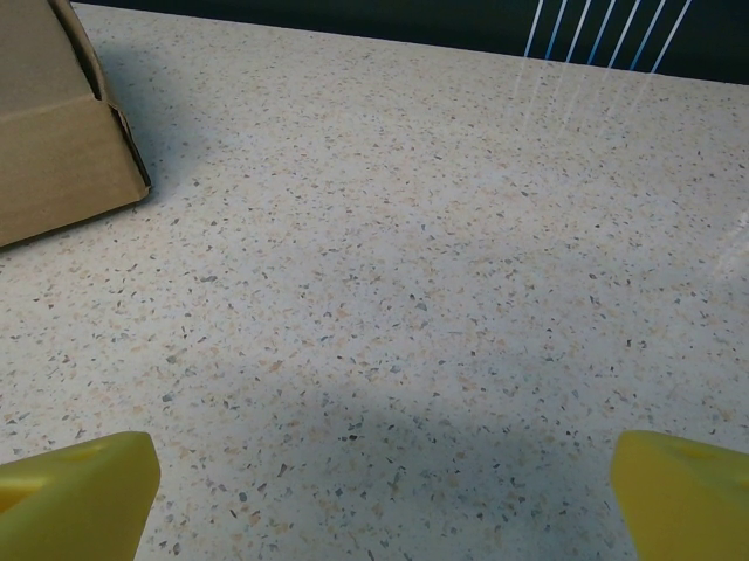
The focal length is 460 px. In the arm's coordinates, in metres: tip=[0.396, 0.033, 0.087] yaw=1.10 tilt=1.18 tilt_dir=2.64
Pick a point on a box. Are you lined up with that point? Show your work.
Box: at (71, 164)
Where the gripper would land if lowered straight down: (368, 541)
Gap right in the image ≈ -0.144 m
Gap up in the image ≈ 0.148 m
Image right, in the arm's axes = (cos(yaw), sin(yaw)) = (cos(1.10), sin(1.10)) = (0.454, 0.891)
Image up, in the arm's axes = (-sin(yaw), cos(yaw)) = (-0.891, 0.454)
Move = gap right · image right + gap up · image up = -0.144 · (0.454, 0.891) + 0.148 · (-0.891, 0.454) = (-0.197, -0.061) m
Target = tip + move = (0.396, 0.033) + (-0.197, -0.061) = (0.199, -0.028) m
Distance to move = √((-0.197)² + (-0.061)²) = 0.206 m
Lined up (within 0.02 m)? 0.206 ≥ 0.02, so no
